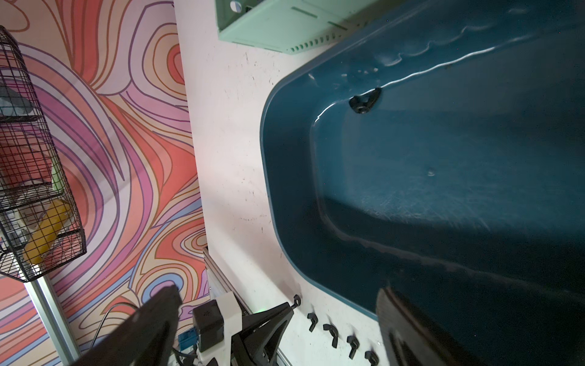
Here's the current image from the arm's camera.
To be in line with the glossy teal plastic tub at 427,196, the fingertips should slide 11.0 centimeters to the right.
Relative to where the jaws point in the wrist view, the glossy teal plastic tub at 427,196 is 1.0 centimeters up.
